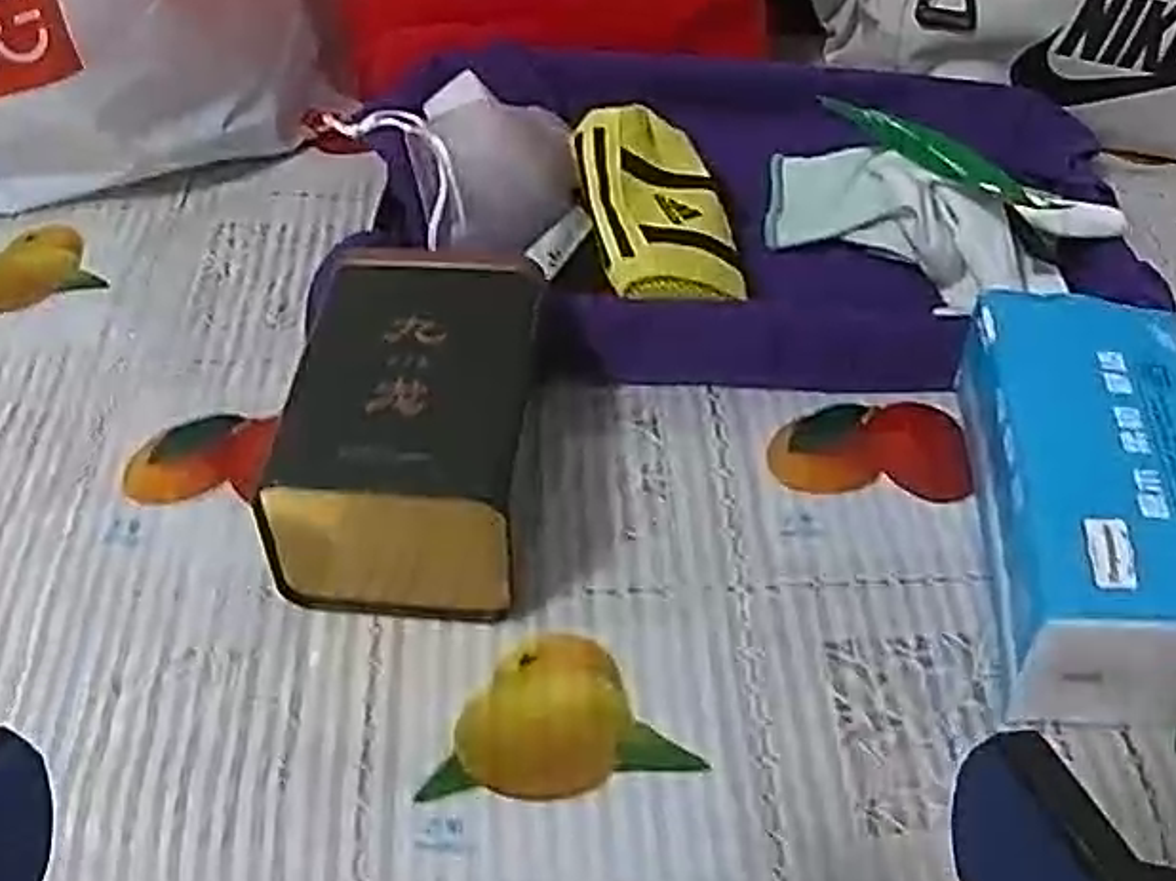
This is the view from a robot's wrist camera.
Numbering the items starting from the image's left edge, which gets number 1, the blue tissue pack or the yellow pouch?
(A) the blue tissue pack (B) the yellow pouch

(B)

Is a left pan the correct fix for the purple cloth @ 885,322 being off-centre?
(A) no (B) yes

(A)

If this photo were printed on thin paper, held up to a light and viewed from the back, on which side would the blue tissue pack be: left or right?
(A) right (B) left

(B)

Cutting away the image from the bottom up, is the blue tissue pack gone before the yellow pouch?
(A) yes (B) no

(A)

